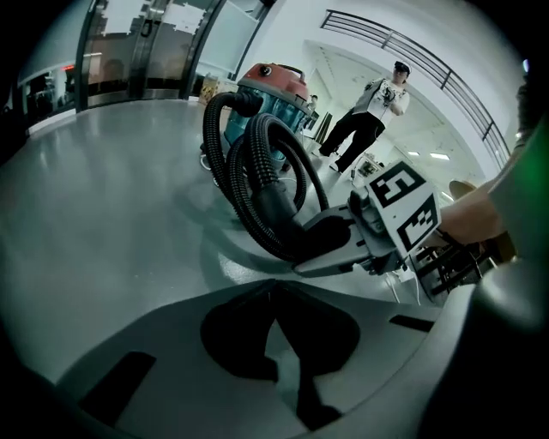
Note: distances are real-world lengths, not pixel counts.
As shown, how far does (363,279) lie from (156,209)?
2.350 feet

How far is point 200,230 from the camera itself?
29.8 centimetres

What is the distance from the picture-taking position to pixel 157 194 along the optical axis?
0.980 ft

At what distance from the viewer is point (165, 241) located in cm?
23.6

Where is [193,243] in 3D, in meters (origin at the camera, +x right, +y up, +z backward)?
(-0.188, -0.062, -0.268)

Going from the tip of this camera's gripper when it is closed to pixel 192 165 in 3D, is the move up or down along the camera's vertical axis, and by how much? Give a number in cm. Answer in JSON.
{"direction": "up", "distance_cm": 26.0}

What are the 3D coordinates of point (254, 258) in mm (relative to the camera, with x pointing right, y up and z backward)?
(-51, -106, -312)

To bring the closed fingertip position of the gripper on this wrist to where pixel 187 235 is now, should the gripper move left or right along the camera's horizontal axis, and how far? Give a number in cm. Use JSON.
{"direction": "left", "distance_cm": 21.6}

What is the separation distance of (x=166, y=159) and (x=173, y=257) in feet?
1.429

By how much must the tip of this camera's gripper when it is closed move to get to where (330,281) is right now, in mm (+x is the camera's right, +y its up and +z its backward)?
(163, -148, -245)

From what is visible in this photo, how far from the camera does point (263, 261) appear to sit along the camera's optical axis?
1.044ft

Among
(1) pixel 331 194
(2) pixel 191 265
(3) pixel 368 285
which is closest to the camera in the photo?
(2) pixel 191 265

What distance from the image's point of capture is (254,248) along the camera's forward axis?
332mm

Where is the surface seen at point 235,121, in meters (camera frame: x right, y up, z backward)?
(-0.152, 0.367, -0.423)

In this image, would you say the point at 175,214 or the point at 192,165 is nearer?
the point at 175,214

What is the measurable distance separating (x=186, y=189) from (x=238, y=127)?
0.294m

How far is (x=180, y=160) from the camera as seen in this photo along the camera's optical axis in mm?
440

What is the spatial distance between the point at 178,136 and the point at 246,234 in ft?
2.377

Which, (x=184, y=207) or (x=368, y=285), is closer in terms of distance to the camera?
(x=184, y=207)

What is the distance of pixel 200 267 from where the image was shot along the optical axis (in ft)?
0.789

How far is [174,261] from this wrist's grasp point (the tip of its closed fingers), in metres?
0.246

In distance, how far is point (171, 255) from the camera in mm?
225

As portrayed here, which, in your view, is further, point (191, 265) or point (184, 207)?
point (184, 207)

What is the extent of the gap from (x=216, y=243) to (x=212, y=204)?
13.2cm

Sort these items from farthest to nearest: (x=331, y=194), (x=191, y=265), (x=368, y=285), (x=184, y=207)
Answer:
1. (x=331, y=194)
2. (x=368, y=285)
3. (x=184, y=207)
4. (x=191, y=265)

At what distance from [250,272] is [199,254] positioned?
12.1 cm

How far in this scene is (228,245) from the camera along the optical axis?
1.001 ft
